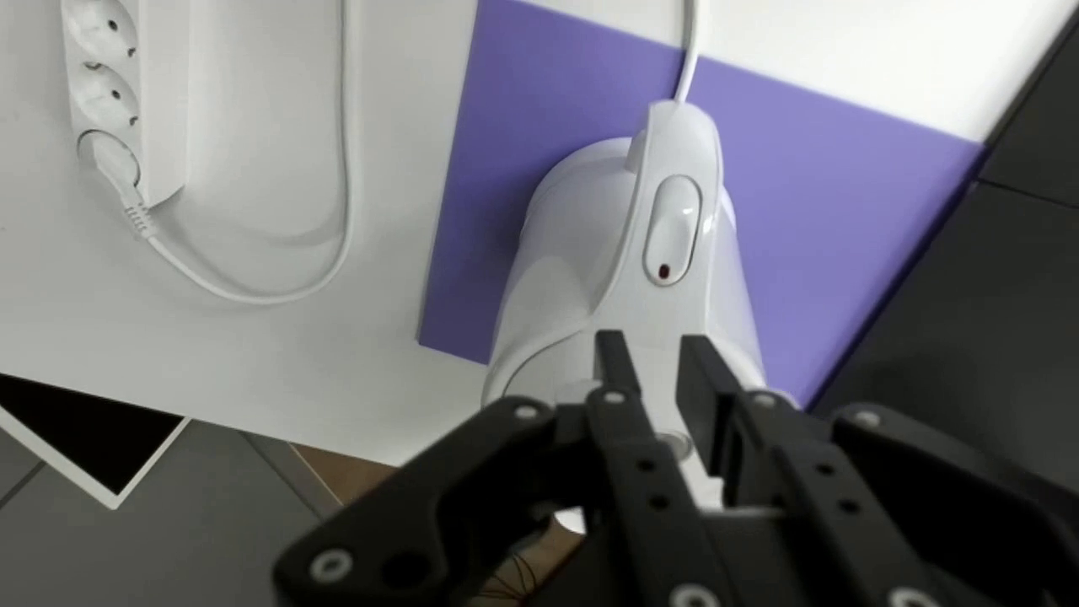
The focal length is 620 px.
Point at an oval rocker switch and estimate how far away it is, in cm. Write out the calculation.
Pixel: (673, 223)
Edge pixels: (661, 284), (683, 176)
Span in the image = √((683 − 661)² + (284 − 176)²) = 110 px
Physical span ≈ 3.9 cm
Distance = focal length × physical span / span in the image = 620 × 3.9 / 110 = 22.0 cm
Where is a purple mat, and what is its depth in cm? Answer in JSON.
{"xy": [809, 186], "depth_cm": 37.1}
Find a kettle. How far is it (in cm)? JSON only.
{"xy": [562, 261], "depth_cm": 27.4}
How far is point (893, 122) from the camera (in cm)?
34.5
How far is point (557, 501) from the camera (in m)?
0.123
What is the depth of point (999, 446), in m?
0.454
